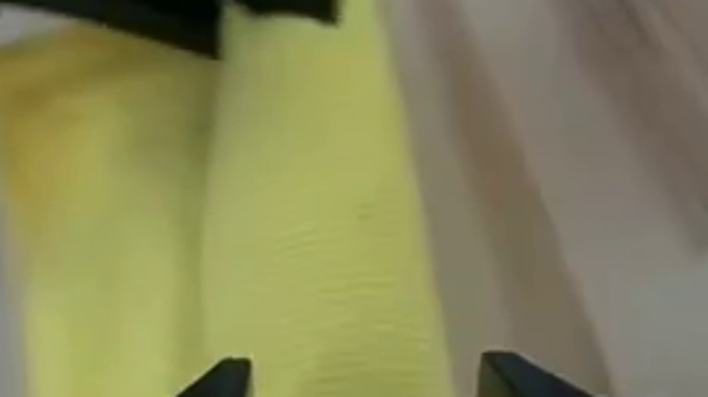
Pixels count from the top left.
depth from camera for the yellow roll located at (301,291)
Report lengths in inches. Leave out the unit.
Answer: 5.8
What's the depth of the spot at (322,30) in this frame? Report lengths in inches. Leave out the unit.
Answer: 6.8
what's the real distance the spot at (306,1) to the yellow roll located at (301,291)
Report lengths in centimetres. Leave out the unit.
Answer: 6.0
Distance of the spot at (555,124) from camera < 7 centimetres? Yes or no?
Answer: no
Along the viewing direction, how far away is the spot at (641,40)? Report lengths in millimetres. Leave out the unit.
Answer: 172
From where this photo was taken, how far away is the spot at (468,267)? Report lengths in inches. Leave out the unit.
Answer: 6.6
